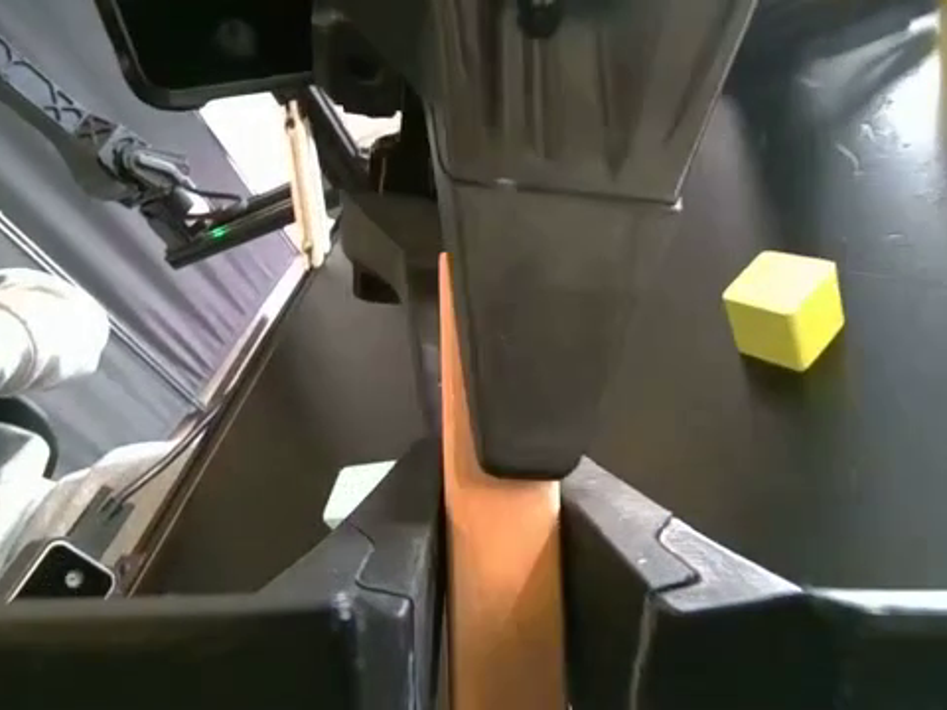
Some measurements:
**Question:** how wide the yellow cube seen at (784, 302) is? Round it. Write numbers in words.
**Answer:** Five centimetres.

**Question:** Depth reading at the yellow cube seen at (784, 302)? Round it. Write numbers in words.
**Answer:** Twenty-three centimetres.

